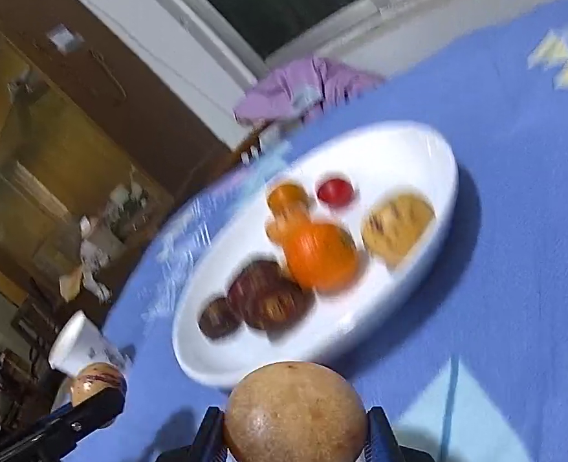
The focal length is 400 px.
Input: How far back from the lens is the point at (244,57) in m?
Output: approx. 1.48 metres
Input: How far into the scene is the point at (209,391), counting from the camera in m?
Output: approx. 0.28 metres
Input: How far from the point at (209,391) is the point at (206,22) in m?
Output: approx. 1.48 metres
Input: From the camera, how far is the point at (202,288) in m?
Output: approx. 0.36 metres
